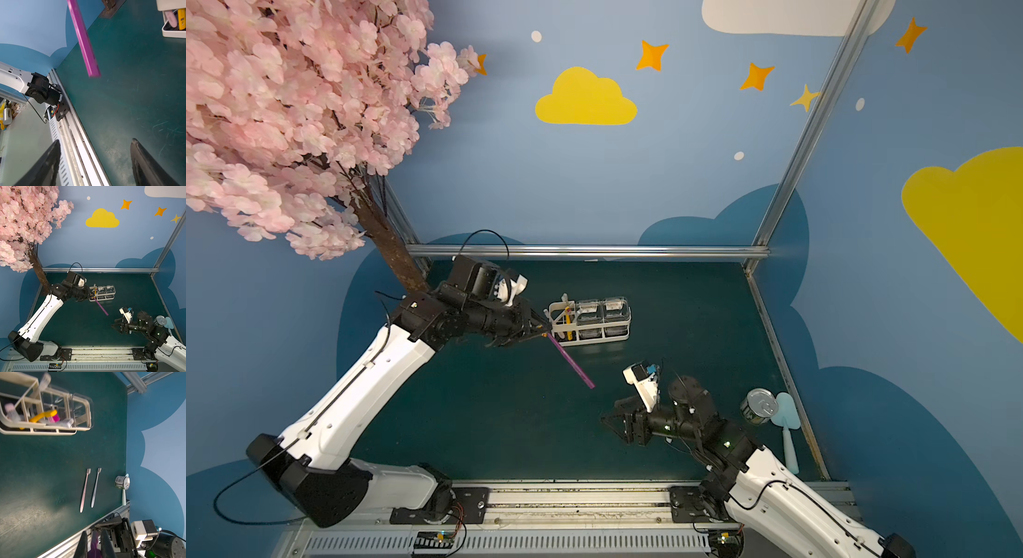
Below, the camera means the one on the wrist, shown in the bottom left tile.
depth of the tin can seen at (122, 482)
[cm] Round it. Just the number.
60
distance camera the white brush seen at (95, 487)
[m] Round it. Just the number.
0.51
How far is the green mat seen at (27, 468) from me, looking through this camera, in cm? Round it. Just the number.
30
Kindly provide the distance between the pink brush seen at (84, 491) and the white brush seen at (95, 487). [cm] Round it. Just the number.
7
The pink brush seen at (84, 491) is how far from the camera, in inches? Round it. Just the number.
18
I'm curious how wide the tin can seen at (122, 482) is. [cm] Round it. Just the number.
9
